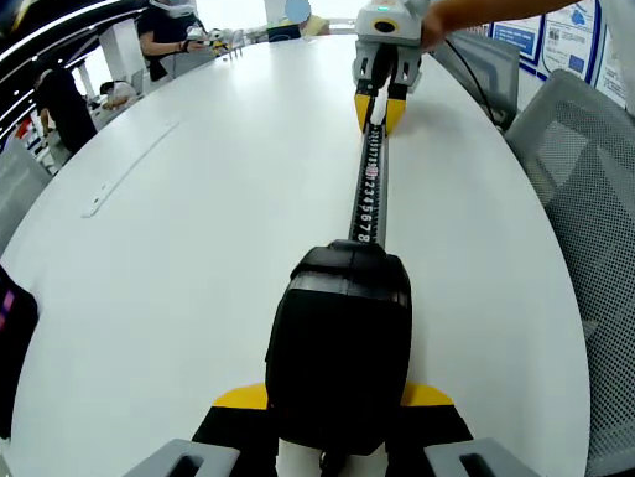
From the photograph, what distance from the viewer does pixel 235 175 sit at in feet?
0.95

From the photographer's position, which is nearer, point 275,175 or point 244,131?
point 275,175

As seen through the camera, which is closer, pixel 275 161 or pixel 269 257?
pixel 269 257

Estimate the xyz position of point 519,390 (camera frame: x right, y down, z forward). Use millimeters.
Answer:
(133, 99, 113)

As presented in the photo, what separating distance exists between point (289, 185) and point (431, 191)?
0.469 feet

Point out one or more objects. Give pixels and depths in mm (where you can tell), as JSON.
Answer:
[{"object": "blade", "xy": [370, 186], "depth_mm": 230}, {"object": "case", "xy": [338, 342], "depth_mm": 67}, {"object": "mesh chair", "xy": [619, 247]}]

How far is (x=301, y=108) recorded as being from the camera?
408mm

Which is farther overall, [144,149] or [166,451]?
[144,149]

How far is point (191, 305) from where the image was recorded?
186mm

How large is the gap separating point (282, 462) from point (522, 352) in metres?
0.17

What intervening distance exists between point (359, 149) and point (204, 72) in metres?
1.05

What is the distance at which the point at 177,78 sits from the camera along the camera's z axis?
3.356 ft

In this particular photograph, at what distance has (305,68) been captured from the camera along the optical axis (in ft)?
2.08

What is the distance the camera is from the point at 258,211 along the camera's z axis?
9.64 inches

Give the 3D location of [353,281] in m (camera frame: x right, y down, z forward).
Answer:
(0.010, 0.013, 0.075)

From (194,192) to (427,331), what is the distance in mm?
275

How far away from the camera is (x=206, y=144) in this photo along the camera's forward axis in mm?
364

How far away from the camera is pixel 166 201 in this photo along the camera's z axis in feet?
0.92
